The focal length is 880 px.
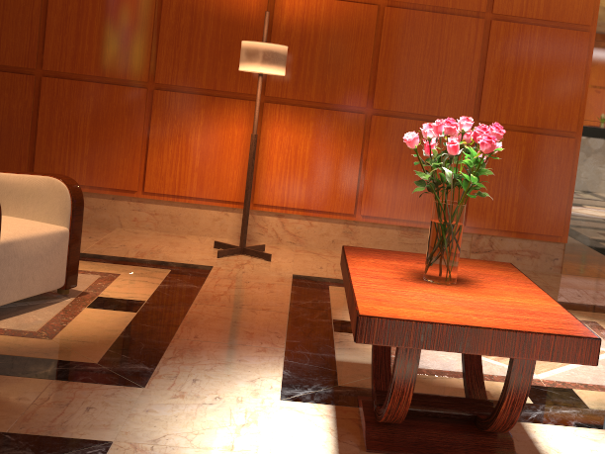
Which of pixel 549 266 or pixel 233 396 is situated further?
pixel 549 266

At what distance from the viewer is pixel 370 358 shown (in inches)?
156

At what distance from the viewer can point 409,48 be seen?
6354mm

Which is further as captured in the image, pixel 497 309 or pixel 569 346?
pixel 497 309

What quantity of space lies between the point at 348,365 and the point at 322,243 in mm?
2831

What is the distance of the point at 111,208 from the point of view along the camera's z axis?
21.7 ft

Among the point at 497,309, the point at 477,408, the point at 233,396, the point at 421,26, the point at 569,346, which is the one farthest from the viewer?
the point at 421,26

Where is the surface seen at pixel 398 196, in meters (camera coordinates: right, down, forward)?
(0.72, -0.23, 6.52)

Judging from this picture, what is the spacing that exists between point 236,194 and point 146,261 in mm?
1188

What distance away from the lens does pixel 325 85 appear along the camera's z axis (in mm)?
6398

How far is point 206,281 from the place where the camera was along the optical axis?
5.16 meters

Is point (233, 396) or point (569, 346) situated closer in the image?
point (569, 346)

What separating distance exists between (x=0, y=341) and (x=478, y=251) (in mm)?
3894

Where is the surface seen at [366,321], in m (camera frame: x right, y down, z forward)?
(0.18, 0.27, 2.53)

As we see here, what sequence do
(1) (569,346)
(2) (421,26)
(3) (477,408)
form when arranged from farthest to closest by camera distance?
(2) (421,26), (3) (477,408), (1) (569,346)

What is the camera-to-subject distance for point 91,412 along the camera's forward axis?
3050mm

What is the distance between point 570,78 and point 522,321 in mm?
4198

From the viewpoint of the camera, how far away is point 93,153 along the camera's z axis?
649 centimetres

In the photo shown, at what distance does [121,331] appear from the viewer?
401 cm

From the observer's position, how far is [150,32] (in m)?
6.36

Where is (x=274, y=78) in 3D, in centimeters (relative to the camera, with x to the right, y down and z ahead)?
(-21, -109, 640)

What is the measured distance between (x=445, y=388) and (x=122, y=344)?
1.38 m

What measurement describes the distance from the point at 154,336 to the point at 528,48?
3.77 meters
